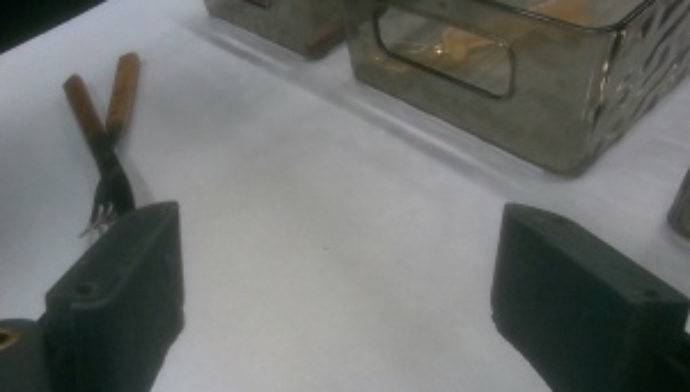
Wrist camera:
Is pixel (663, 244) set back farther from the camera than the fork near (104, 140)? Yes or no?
No.

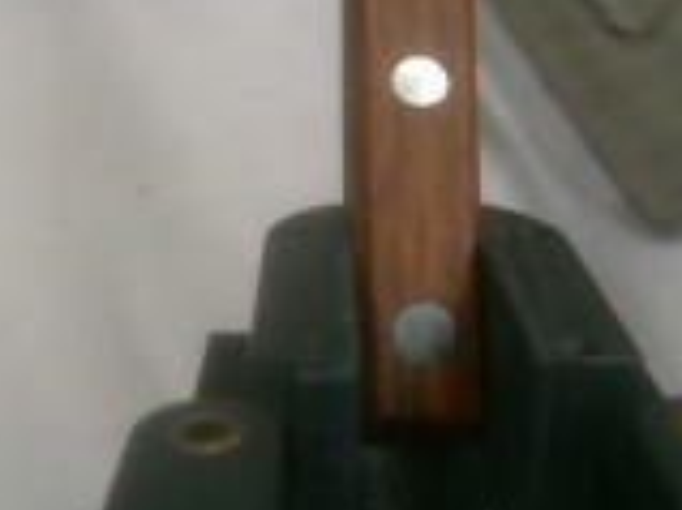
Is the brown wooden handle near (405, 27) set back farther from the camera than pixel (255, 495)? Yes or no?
Yes.

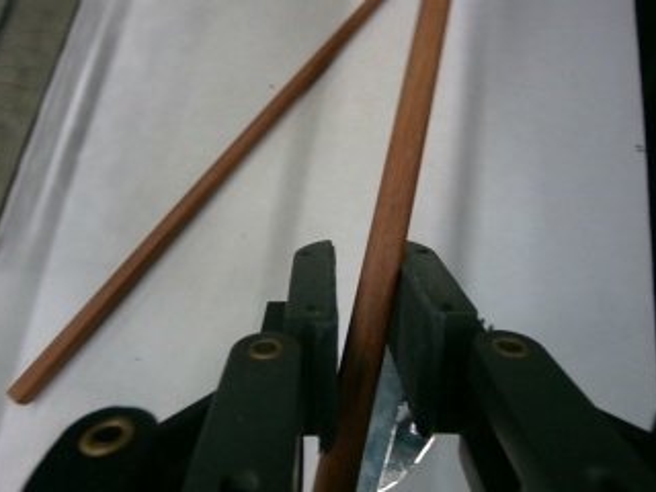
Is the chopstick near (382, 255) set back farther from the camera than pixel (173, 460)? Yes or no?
Yes.

